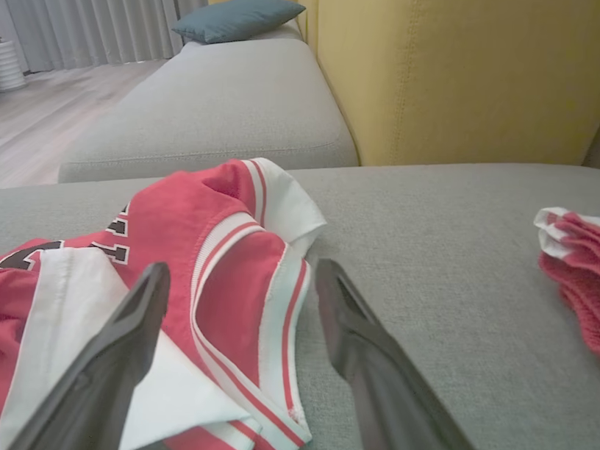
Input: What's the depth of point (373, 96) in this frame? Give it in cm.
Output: Around 59.7 cm.
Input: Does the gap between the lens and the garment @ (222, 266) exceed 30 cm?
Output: no
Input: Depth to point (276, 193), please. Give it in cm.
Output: Maybe 28.8 cm.
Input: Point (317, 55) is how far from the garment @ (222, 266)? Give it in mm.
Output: Close to 1325 mm.
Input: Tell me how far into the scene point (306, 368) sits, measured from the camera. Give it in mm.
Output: 212 mm or so.
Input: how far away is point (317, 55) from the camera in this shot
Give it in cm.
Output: About 137.0 cm from the camera.
